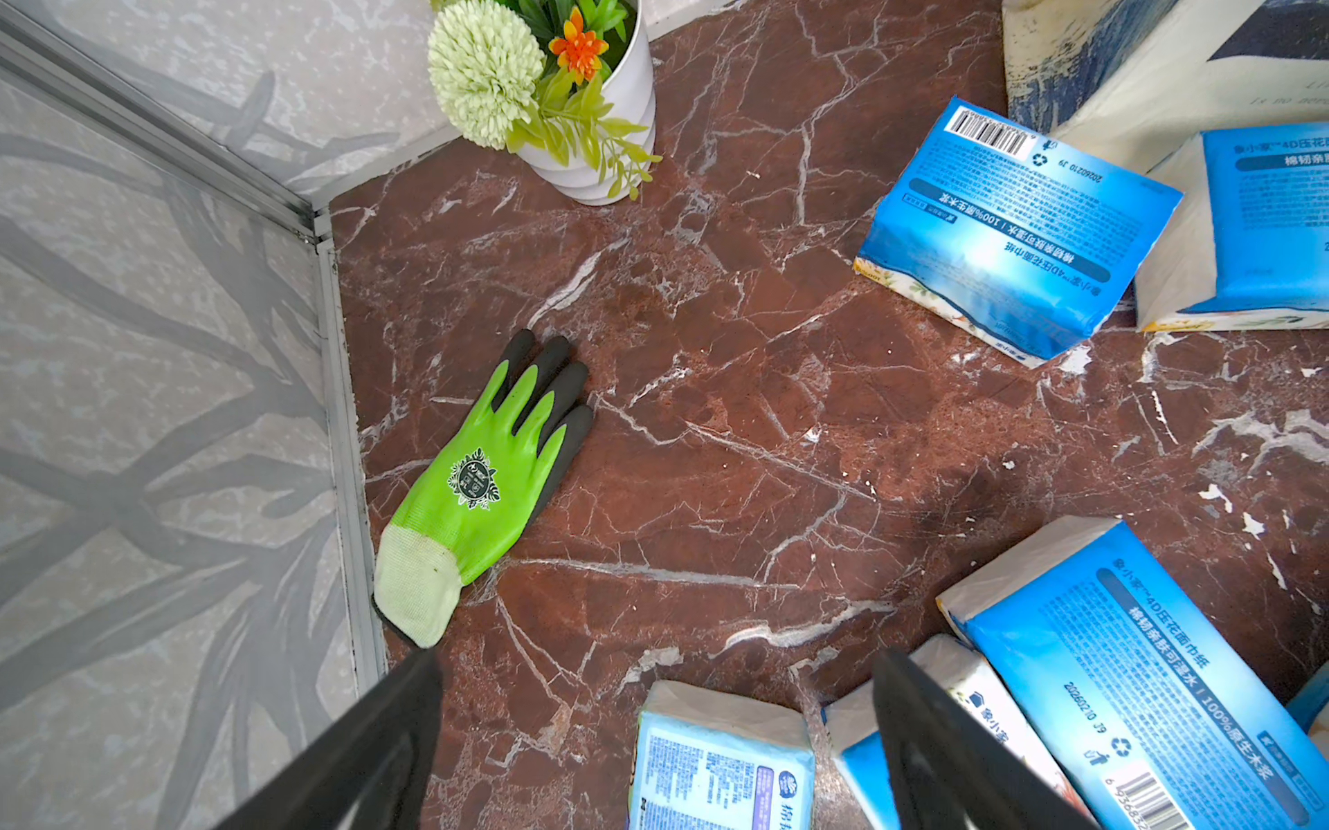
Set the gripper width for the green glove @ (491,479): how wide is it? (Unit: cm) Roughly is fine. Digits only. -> 9
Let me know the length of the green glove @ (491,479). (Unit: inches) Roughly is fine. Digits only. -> 9
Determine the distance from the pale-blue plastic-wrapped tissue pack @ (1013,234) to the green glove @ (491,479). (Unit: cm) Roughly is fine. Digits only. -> 37
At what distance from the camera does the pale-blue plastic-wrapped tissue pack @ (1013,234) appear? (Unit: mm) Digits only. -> 258
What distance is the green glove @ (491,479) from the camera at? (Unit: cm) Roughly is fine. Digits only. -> 36
